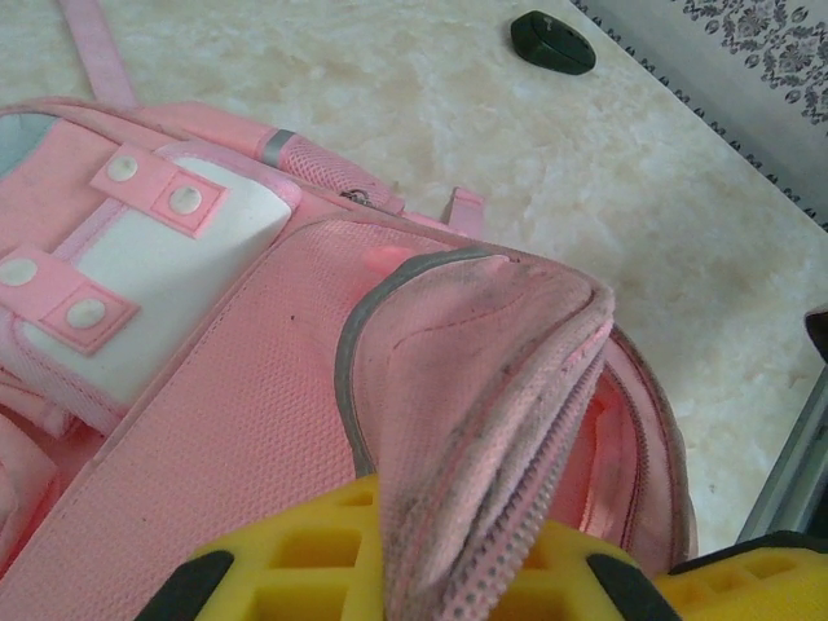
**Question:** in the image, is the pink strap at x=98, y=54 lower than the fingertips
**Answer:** No.

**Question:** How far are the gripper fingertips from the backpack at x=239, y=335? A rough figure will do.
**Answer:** From the fingertips, the distance to the backpack comes to 11 centimeters.

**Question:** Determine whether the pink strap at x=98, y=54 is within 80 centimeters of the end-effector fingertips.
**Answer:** Yes.

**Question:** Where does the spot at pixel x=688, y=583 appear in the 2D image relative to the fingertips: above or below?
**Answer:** In the 2D image, the spot at pixel x=688, y=583 is below the fingertips.

